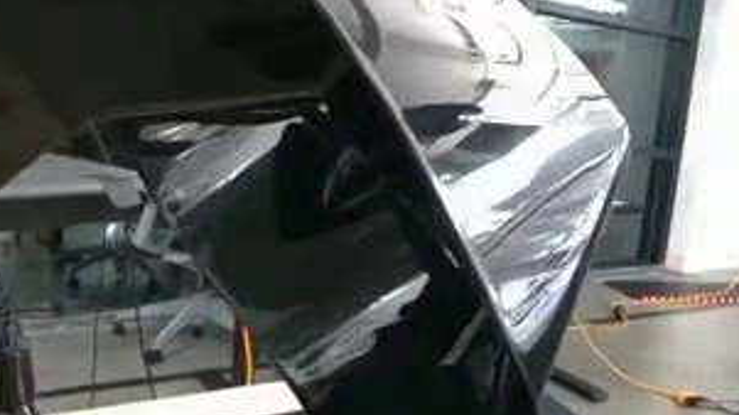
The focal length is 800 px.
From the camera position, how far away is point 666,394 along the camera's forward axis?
10.661 feet

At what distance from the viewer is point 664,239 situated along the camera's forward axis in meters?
5.387

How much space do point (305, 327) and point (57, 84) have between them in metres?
0.055

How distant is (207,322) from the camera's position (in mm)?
3430

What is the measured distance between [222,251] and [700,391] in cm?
356.7

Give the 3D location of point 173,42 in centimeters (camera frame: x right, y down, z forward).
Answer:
(-2.9, -2.4, 12.1)

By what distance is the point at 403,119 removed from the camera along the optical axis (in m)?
0.100

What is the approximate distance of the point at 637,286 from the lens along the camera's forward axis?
489.0cm

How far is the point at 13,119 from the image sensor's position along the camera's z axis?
0.132m

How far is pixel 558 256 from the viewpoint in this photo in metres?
0.098

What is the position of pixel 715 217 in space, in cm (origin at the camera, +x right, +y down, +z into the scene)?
(231.5, 6.6, 520.3)

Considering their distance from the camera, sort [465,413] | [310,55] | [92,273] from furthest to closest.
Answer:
[92,273]
[310,55]
[465,413]

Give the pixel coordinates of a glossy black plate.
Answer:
[418,185]

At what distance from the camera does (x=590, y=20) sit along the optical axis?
490.2cm

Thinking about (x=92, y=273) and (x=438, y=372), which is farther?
(x=92, y=273)

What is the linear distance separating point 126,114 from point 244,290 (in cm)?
3.4

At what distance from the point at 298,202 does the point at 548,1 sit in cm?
489.9

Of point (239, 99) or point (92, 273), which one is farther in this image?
point (92, 273)
